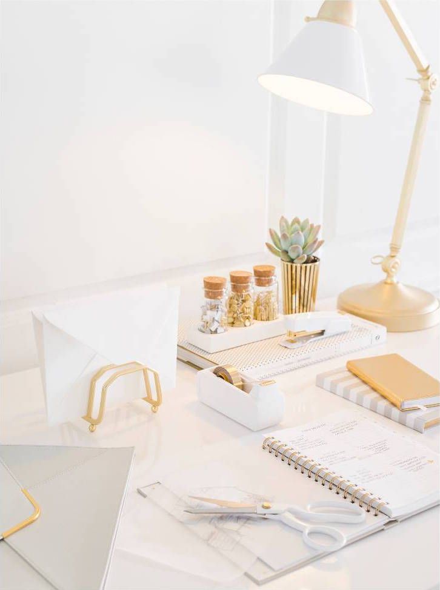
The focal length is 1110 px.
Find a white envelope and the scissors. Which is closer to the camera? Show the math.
White envelope: at (105, 345), depth ≈ 133.0 cm
Scissors: at (293, 517), depth ≈ 115.0 cm
Compare the depths: 115.0 < 133.0
Answer: scissors
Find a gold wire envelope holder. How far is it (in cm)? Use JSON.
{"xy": [113, 379], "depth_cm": 133.5}
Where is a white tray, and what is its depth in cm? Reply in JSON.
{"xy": [236, 335], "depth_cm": 152.5}
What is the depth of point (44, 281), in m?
1.53
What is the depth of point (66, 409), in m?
1.32
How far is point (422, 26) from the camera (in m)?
1.97
